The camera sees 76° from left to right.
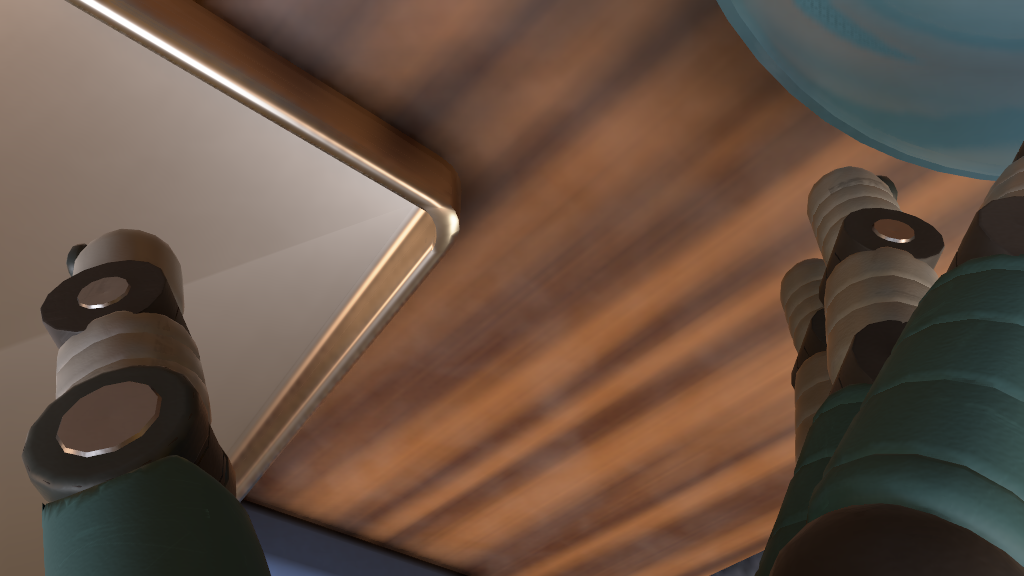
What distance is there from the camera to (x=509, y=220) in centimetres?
27.0

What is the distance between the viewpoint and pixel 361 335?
26.0 centimetres

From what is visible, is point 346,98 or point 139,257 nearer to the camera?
point 139,257

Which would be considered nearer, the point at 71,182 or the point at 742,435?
the point at 71,182

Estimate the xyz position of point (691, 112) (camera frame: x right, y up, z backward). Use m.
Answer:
(0.066, 0.065, -0.243)

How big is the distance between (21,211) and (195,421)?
8.46 inches

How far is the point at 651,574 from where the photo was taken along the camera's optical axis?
1.483 ft

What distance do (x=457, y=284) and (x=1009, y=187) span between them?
0.223 m

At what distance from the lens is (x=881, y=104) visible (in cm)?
17.4

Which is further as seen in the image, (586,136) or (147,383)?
(586,136)

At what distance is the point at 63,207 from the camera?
251 millimetres

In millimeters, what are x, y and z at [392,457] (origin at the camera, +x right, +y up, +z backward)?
(-66, -93, -364)

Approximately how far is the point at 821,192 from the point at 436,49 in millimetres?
142

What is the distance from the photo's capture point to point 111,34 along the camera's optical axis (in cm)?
21.2

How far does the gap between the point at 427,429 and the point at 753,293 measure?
17.8 centimetres

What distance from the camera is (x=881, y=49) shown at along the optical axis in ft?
0.617

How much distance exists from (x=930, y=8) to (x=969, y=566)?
0.679 ft

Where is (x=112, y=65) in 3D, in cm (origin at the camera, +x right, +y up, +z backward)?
(-13.2, 7.3, -21.8)

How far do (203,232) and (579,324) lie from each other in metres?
0.164

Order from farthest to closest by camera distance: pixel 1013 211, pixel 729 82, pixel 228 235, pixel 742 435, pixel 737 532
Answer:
pixel 737 532 → pixel 742 435 → pixel 228 235 → pixel 729 82 → pixel 1013 211

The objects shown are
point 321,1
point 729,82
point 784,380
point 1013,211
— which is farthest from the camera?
point 784,380

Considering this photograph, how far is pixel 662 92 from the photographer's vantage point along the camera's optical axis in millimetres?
238

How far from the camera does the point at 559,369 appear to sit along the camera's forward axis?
325 mm
